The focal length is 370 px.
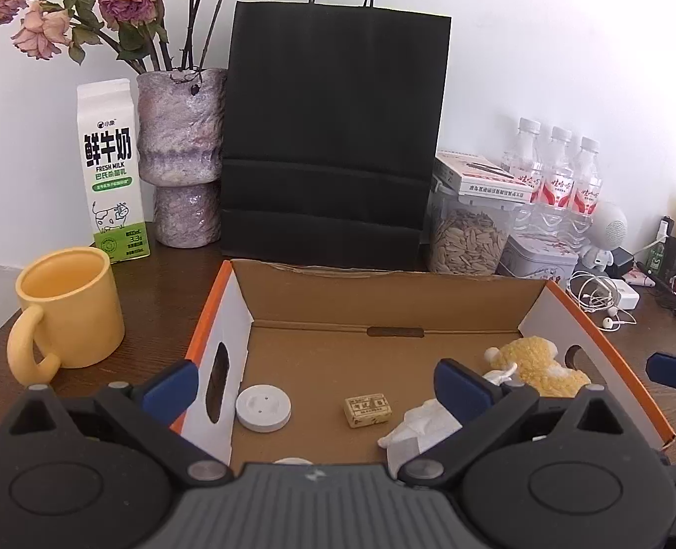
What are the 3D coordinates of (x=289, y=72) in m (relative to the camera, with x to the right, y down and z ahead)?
(-0.053, -0.231, 0.376)

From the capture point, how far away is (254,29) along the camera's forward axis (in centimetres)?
35.1

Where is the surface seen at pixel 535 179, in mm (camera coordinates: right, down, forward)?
(293, -138, 480)

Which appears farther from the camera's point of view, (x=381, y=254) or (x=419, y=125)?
(x=381, y=254)

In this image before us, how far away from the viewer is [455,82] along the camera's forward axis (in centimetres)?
46.5

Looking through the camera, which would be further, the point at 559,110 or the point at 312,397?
the point at 559,110

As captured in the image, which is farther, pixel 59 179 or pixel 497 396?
pixel 59 179

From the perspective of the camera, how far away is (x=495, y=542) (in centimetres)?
4.1

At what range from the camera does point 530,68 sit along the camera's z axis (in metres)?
0.445

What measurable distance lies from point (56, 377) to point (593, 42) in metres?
0.833

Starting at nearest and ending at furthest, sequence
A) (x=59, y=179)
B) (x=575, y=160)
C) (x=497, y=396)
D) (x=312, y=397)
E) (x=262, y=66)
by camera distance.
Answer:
1. (x=497, y=396)
2. (x=312, y=397)
3. (x=262, y=66)
4. (x=575, y=160)
5. (x=59, y=179)

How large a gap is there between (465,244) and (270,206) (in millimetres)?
251

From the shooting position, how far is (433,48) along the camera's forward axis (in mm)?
346

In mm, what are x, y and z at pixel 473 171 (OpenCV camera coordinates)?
(156, -117, 395)

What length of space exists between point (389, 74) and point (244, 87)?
0.167m

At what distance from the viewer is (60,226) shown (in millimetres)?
579

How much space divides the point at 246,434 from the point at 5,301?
90.5 centimetres

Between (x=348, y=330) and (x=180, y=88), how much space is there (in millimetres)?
333

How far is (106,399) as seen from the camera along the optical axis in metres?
0.077

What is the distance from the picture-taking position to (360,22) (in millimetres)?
348

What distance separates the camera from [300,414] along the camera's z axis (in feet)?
0.868

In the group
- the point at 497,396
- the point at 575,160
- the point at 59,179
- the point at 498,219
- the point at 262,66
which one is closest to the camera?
the point at 497,396

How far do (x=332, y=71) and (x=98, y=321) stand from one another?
352 mm
